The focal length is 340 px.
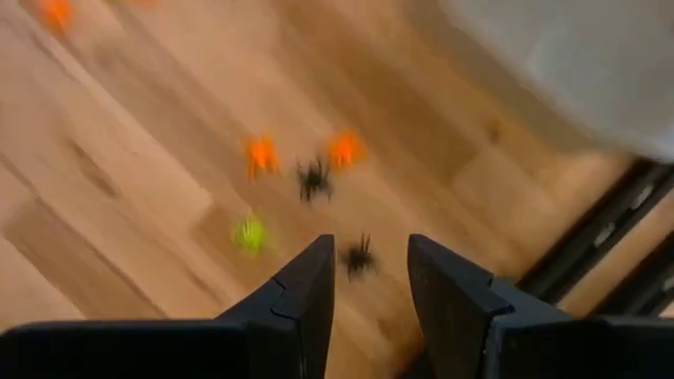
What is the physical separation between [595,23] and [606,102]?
0.194 ft

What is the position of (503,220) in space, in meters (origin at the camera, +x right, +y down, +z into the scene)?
(0.121, 0.023, 0.254)

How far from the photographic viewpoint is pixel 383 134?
255 mm

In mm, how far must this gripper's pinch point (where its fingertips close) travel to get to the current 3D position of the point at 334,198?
147

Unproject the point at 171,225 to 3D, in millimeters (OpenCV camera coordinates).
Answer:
(-128, 27, 255)

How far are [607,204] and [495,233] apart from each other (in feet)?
0.275

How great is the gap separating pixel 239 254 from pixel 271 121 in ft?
0.334

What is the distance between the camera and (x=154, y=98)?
255 millimetres

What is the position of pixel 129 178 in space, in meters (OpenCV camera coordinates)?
(-0.161, -0.008, 0.255)

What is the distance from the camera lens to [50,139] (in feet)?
0.837

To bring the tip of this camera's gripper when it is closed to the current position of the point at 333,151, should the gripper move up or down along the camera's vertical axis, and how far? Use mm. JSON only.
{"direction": "up", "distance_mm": 47}

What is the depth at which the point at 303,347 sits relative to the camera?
6.1 centimetres

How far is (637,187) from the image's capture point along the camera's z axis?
0.243 m

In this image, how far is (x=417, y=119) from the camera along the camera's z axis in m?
0.255

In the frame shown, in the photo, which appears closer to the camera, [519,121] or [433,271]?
[433,271]

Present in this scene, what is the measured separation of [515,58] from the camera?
25.2 cm

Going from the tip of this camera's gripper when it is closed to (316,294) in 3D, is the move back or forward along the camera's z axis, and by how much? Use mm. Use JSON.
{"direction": "back", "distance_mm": 39}

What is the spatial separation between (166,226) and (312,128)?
132 millimetres

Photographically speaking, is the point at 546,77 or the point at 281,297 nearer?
the point at 281,297

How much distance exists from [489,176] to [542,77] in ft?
0.275

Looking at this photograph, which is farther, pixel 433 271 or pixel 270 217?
pixel 270 217

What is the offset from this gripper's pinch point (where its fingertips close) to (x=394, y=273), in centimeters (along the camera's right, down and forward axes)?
(2.8, 4.4, 14.5)

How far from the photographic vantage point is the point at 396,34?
25.5cm

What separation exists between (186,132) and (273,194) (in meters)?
0.080

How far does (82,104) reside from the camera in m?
0.255
